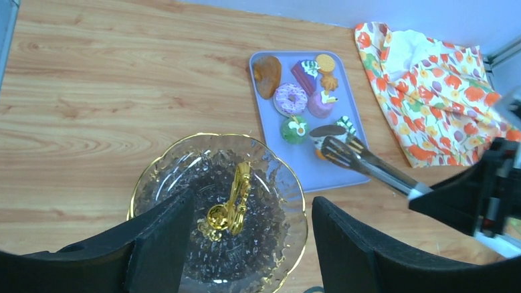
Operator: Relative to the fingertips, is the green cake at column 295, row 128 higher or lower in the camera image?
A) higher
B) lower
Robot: A
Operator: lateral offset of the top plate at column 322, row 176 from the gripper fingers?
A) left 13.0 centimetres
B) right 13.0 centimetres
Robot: B
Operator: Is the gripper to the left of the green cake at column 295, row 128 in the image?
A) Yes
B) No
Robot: A
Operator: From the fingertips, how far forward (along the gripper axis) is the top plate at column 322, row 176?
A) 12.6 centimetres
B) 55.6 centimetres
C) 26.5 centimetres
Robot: C
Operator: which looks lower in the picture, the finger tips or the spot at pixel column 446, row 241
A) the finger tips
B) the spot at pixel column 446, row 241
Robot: B
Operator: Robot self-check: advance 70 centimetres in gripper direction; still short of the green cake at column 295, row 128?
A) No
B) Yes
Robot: A
